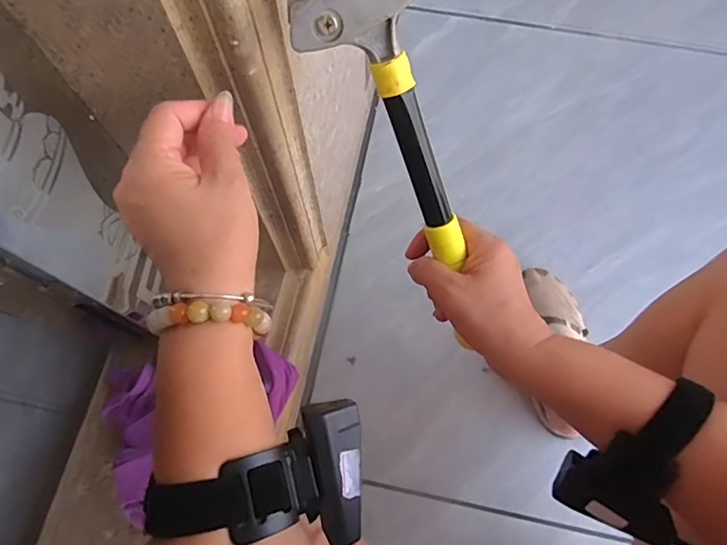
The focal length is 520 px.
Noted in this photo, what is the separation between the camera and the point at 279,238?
22.78 inches

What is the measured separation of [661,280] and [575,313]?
6.29 inches

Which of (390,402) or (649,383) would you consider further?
(390,402)

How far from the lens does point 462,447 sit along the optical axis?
736mm

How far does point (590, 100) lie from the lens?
85.3 cm

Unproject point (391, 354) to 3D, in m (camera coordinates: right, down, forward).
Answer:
(0.041, 0.118, 0.766)

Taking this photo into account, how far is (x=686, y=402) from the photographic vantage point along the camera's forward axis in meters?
0.318

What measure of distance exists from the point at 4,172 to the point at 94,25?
103 mm

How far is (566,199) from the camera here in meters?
0.831

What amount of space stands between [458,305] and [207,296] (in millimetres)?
163

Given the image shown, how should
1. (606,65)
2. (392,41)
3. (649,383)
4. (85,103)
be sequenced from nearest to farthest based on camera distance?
(392,41) < (649,383) < (85,103) < (606,65)

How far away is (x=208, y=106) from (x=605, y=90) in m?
0.778

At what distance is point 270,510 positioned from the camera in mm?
239

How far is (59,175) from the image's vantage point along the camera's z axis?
1.184ft

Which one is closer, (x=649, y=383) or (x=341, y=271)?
(x=649, y=383)

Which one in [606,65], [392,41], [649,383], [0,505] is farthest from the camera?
[606,65]

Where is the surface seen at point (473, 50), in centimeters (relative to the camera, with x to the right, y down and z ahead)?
(19.2, -39.1, 89.7)

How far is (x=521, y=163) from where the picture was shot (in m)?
0.852

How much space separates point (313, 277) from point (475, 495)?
363 mm

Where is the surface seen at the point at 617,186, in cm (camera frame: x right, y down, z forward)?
(39.9, -13.7, 81.5)

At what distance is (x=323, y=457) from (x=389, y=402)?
48.7 centimetres

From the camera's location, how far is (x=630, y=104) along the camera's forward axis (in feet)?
2.762

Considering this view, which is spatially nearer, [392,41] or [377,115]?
[392,41]
